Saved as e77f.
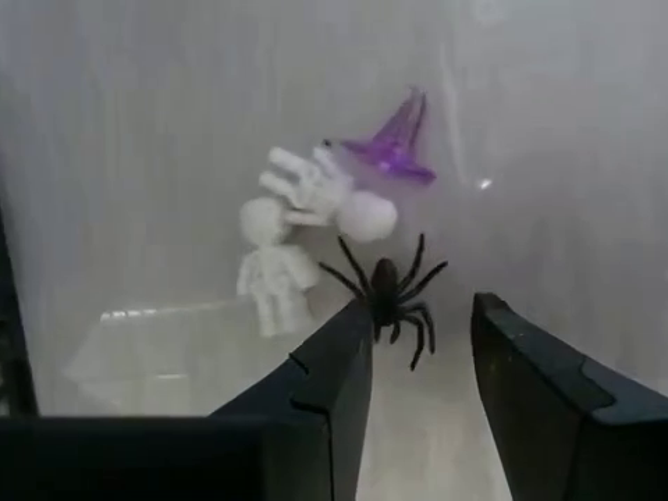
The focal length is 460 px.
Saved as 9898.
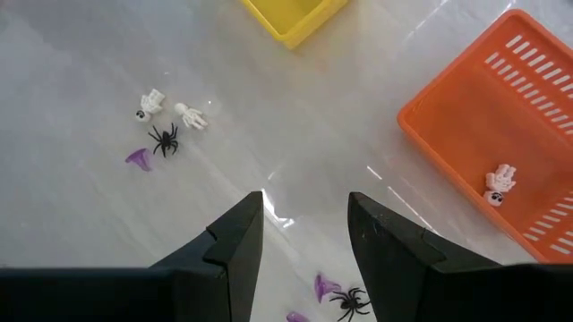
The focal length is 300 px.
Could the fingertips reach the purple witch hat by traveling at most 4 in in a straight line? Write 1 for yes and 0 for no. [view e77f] 1
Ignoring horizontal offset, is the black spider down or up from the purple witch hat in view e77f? down
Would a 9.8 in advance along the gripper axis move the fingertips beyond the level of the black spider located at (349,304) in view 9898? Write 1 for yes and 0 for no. 1
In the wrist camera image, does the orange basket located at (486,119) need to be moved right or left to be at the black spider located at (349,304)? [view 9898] left
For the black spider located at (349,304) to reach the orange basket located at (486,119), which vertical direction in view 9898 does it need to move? up
